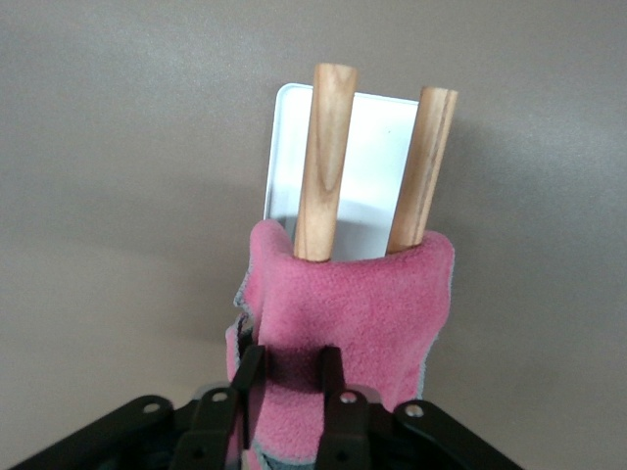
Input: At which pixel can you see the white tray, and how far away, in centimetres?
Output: (376, 157), 25.3 cm
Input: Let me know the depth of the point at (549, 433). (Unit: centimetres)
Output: 33.1 cm or so.
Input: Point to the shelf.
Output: This photo doesn't show any shelf.
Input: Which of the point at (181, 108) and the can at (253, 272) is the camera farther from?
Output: I don't see any can in this image.
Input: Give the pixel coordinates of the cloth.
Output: (363, 304)
